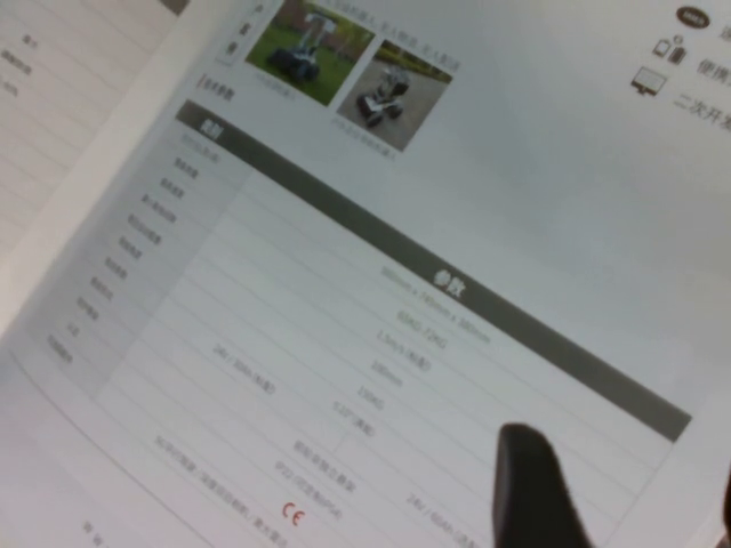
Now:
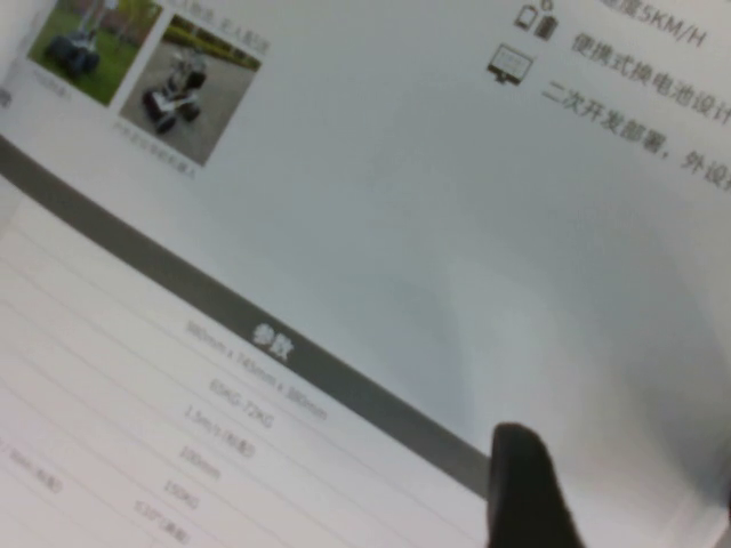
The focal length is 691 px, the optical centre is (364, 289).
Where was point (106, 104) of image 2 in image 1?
[326, 104]
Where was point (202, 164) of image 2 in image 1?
[401, 150]
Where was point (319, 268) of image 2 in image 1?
[489, 229]
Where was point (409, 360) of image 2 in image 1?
[560, 300]
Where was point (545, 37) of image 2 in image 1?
[676, 62]
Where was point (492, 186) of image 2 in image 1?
[632, 171]
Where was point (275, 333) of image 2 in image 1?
[452, 277]
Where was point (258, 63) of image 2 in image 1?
[450, 77]
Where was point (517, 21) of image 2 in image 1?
[655, 50]
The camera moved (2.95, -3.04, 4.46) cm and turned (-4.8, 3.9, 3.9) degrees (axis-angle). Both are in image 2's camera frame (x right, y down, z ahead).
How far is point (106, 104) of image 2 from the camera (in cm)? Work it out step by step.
Match in image 1: (326, 104)
Lens distortion: small
Corrected for the turn = (326, 104) rotated by (4.8, -3.9, -3.9) degrees = (262, 44)
Parallax in x = 262 - 106 = 156 px
Pixels from centre = 262 - 364 = -102 px
Depth = (focal length * move right - pixels from centre * move ahead) / parallax = (691 * 2.95 - (-102) * 4.46) / 156 = (2038.45 - (-454.92)) / 156 = 2493.37 / 156 = 16.0 cm
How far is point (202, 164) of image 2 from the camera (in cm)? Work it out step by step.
Match in image 1: (401, 150)
Lens distortion: small
Corrected for the turn = (401, 150) rotated by (4.8, -3.9, -3.9) degrees = (342, 88)
Parallax in x = 342 - 202 = 140 px
Pixels from centre = 342 - 364 = -22 px
Depth = (focal length * move right - pixels from centre * move ahead) / parallax = (691 * 2.95 - (-22) * 4.46) / 140 = (2038.45 - (-98.12)) / 140 = 2136.57 / 140 = 15.3 cm
